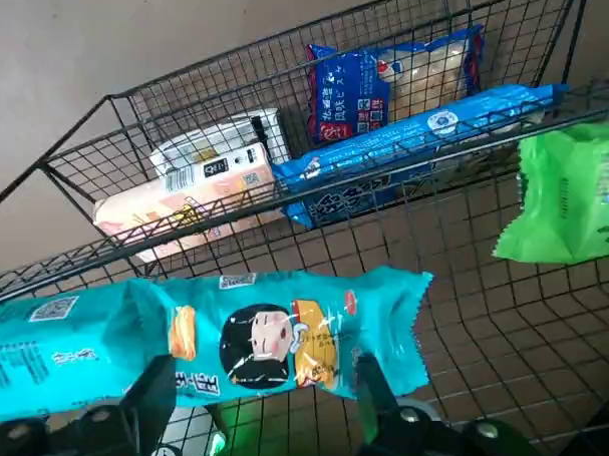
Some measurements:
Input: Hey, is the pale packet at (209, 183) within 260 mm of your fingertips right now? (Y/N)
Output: Y
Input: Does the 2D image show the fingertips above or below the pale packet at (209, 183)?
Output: In the 2D image, the fingertips are below the pale packet at (209, 183).
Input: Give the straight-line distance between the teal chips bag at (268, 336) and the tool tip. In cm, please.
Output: I estimate 2.0 cm.
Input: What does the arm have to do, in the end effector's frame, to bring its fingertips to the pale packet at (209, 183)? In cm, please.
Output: The hand-frame displacement from the fingertips to the pale packet at (209, 183) is 5.8 cm left, 7.3 cm up and 17.2 cm forward.
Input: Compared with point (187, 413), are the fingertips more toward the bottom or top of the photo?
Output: The fingertips are closer to the top edge than point (187, 413).
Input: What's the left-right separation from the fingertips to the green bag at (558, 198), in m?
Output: Roughly 0.105 m right for the green bag at (558, 198).
